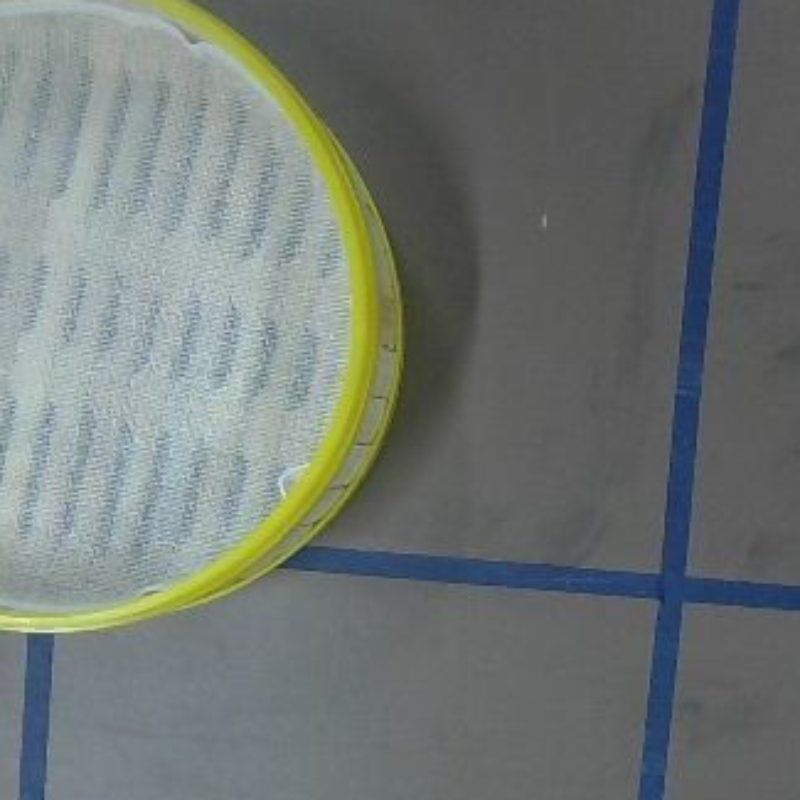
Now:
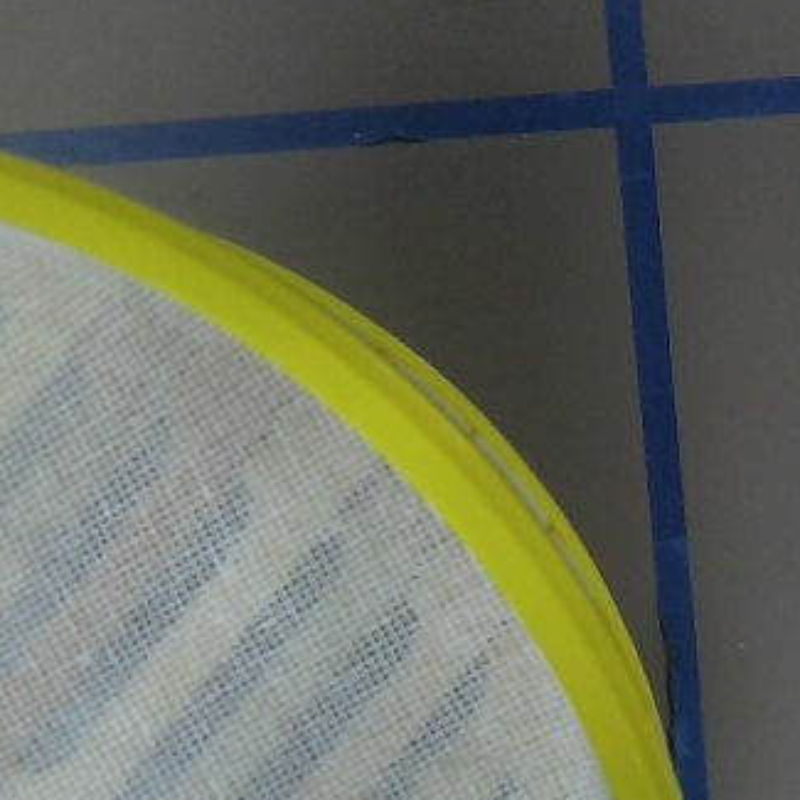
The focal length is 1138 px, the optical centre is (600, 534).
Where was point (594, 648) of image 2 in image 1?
moved
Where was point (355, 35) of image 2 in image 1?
out of view
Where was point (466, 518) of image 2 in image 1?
moved
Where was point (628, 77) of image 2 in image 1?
out of view
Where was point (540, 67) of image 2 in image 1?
out of view
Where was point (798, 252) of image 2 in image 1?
out of view
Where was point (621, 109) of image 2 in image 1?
out of view
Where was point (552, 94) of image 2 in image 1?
out of view
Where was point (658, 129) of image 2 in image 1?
out of view
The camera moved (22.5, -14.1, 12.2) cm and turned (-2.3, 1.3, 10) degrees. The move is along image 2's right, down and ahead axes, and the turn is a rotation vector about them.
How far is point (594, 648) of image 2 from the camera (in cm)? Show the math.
Match in image 1: it moved, so can't triangulate
Depth ~ 12.3 cm
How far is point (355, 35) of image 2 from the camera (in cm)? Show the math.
Match in image 1: out of view, so can't triangulate
Depth ~ 30.5 cm
